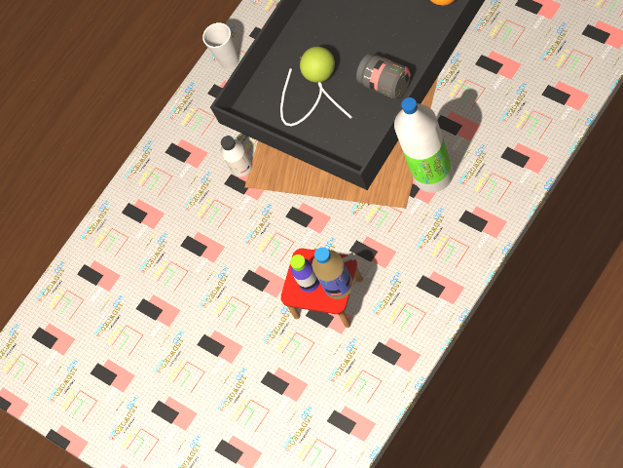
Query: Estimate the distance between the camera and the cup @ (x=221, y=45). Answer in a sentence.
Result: The distance between the lens and the cup @ (x=221, y=45) is 3.68 m.
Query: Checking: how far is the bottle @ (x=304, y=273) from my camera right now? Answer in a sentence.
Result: In this image, the depth of the bottle @ (x=304, y=273) is roughly 3.32 m.
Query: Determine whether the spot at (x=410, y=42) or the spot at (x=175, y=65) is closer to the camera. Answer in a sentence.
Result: Depth-wise, of the spot at (x=410, y=42) and the spot at (x=175, y=65), the nearer is the spot at (x=410, y=42).
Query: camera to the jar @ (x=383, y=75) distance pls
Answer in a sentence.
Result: The z-distance from the camera to the jar @ (x=383, y=75) is 3.59 m.
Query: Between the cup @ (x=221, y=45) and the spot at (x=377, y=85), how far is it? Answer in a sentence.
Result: The vector from the spot at (x=377, y=85) to the cup @ (x=221, y=45) has a length of 0.37 m.
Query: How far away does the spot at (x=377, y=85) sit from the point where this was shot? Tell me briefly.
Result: The spot at (x=377, y=85) sits 3.61 m from the camera.
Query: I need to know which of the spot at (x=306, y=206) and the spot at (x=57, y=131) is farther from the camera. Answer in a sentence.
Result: Of the spot at (x=306, y=206) and the spot at (x=57, y=131), the one with the larger depth is the spot at (x=57, y=131).
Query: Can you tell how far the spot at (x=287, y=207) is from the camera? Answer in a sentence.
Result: Along the camera's viewing axis, the spot at (x=287, y=207) is 3.60 m out.
